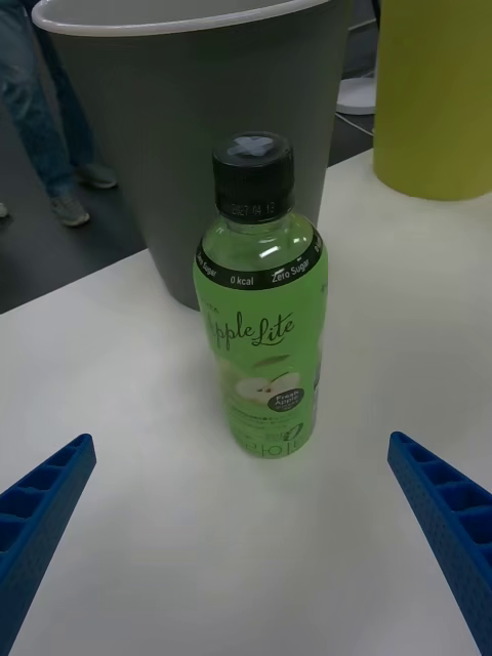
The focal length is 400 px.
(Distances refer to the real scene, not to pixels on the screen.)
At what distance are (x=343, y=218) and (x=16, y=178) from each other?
7.528ft

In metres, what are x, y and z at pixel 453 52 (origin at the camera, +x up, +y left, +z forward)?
(0.245, -0.184, 0.352)

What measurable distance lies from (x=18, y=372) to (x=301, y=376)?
0.271m

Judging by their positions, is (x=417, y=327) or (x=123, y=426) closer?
(x=123, y=426)

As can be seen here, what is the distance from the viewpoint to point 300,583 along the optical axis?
230 mm

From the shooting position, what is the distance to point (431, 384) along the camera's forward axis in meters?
0.307

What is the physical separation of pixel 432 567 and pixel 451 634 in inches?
1.21

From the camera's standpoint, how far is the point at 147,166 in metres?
0.264

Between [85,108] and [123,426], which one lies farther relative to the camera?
[123,426]

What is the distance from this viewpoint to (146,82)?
21.4 centimetres

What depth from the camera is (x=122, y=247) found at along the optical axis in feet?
5.405

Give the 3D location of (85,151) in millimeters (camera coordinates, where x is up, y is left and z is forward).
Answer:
(860, 763, 1919)

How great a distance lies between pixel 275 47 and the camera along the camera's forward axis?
0.208m

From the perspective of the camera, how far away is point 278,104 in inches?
9.21

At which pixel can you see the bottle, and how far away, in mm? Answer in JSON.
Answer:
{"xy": [263, 308], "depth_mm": 167}

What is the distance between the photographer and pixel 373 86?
7.728 ft

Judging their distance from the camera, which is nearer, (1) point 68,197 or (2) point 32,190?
(1) point 68,197

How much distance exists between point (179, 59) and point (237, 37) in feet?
0.100
